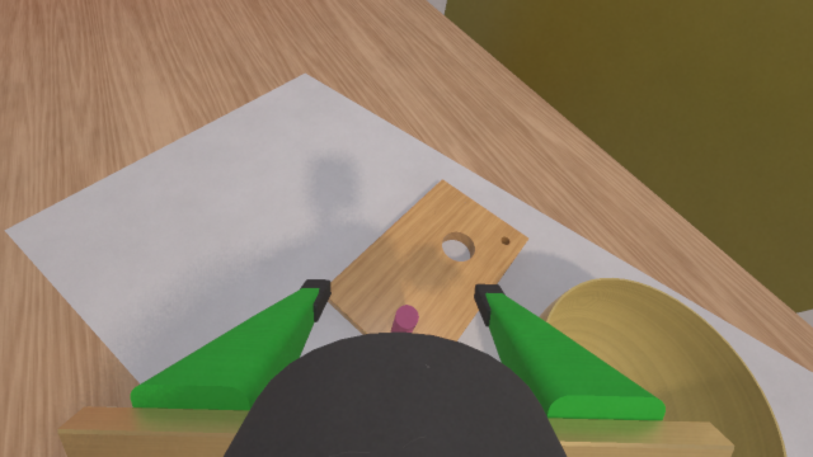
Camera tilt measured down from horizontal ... 57°
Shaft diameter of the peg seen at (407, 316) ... 1.2cm
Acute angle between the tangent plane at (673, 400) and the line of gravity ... 32°
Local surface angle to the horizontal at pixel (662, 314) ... 83°
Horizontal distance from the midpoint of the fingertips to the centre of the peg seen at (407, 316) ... 0.6cm
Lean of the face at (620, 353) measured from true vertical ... 43°
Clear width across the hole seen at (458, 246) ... 2.4cm
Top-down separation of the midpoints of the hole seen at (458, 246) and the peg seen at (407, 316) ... 7.4cm
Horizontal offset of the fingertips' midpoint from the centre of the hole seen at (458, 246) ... 7.6cm
